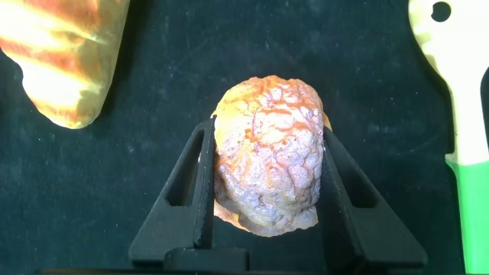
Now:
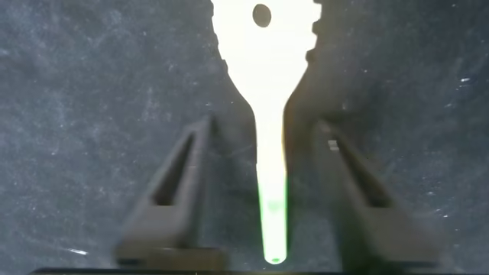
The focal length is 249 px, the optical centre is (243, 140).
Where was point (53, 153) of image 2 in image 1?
hidden
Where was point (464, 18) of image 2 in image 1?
out of view
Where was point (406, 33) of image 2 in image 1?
out of view
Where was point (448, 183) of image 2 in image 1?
out of view
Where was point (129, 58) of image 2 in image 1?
[327, 65]
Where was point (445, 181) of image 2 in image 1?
out of view
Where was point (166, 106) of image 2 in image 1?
[356, 104]
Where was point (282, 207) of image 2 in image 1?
out of view
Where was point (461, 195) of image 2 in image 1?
out of view
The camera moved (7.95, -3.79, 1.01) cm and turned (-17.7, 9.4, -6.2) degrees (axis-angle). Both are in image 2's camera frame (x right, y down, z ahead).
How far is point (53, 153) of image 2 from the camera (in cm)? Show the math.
In image 1: hidden, so can't triangulate
Estimated depth ≈ 13.2 cm
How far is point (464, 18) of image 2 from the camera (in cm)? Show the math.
In image 1: out of view, so can't triangulate
Estimated depth ≈ 9.9 cm
